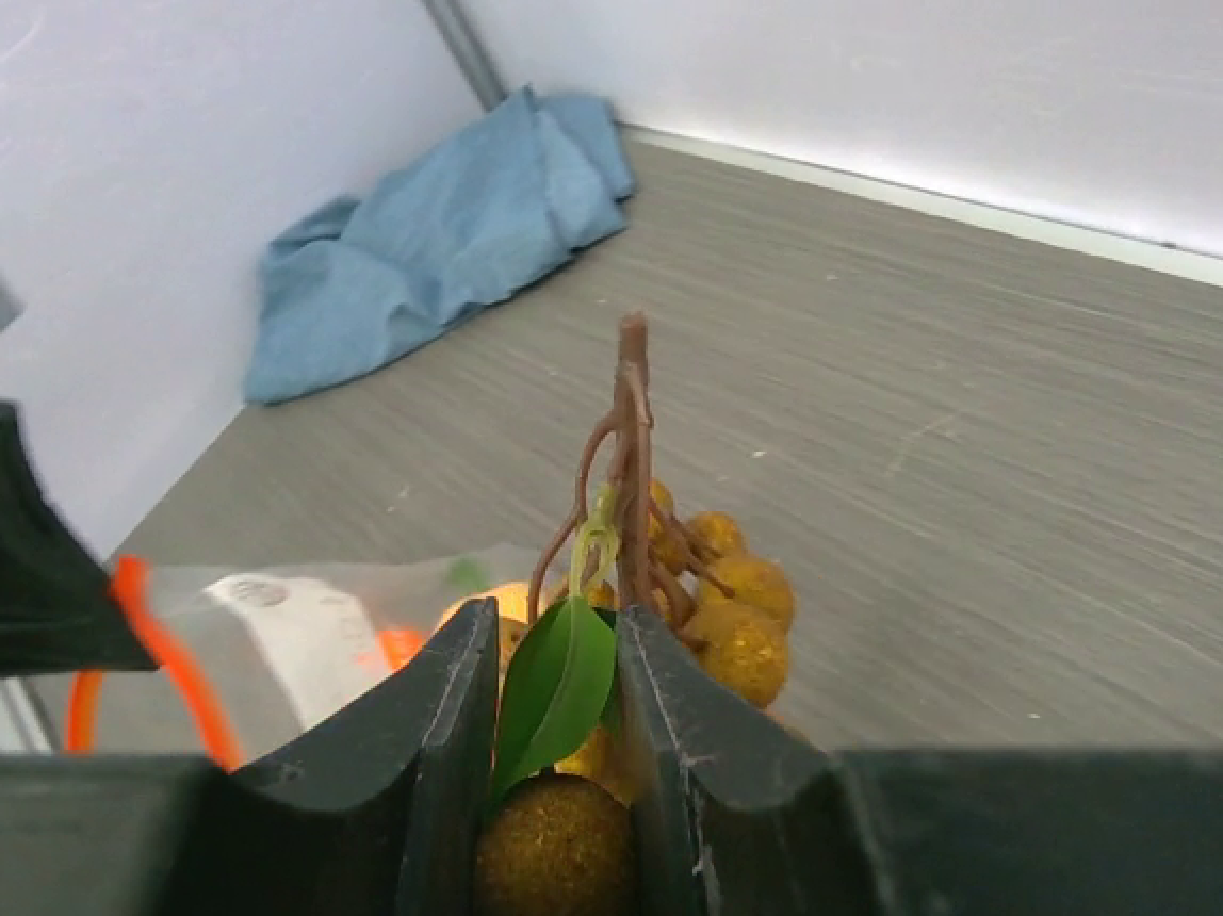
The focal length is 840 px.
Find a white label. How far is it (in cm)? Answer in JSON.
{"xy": [312, 629], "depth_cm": 35.2}
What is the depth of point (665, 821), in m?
0.076
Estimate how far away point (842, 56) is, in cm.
55.4
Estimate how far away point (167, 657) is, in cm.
33.6
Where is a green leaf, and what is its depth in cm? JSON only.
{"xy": [559, 682], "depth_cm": 12.5}
